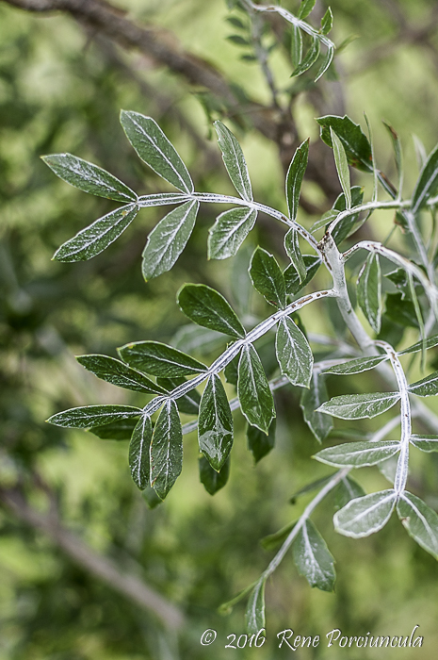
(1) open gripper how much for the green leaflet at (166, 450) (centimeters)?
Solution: 0.9 centimetres.
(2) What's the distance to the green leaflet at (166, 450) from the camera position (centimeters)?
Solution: 23.1 centimetres.
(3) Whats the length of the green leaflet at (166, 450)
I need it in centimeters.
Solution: 3.0 centimetres.
